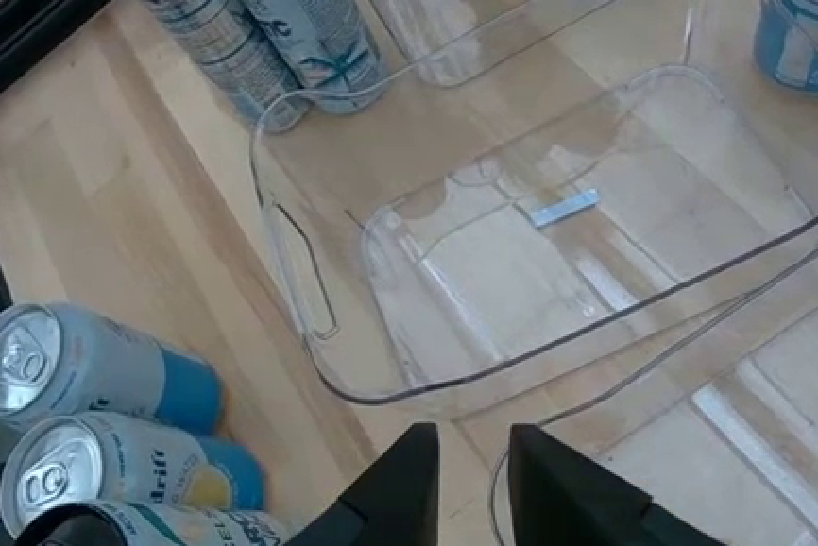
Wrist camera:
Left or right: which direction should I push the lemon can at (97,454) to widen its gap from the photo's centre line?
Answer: Left
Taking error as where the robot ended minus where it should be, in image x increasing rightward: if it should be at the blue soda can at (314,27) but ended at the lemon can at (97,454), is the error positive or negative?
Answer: Negative
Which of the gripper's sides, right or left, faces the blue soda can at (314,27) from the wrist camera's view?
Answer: Left
